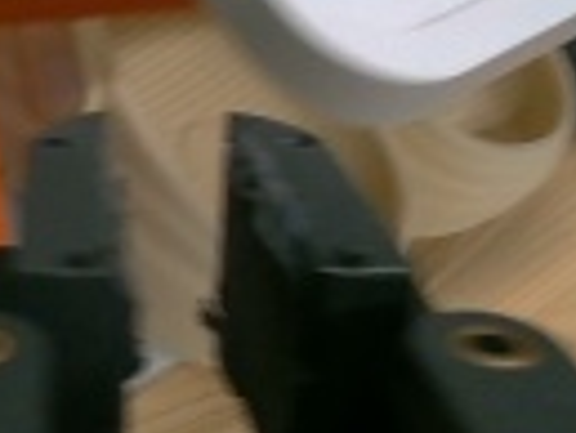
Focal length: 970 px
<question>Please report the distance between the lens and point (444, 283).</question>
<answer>about 14.2 inches</answer>
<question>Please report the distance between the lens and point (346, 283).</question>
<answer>about 3.1 inches</answer>
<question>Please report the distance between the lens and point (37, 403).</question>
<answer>about 2.7 inches</answer>
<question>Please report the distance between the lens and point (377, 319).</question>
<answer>about 3.2 inches</answer>
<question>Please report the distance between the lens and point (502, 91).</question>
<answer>about 13.3 inches</answer>
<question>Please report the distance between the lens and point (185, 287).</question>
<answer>about 10.3 inches</answer>
